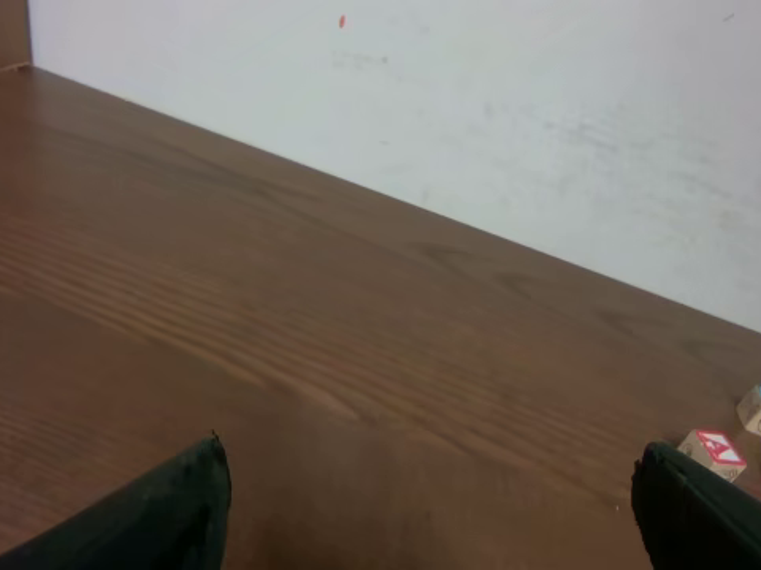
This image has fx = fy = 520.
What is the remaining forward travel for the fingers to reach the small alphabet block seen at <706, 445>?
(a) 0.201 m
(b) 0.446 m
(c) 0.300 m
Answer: a
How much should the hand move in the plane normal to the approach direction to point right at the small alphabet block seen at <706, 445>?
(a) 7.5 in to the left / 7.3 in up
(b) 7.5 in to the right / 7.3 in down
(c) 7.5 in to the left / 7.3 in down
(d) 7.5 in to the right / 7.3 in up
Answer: b
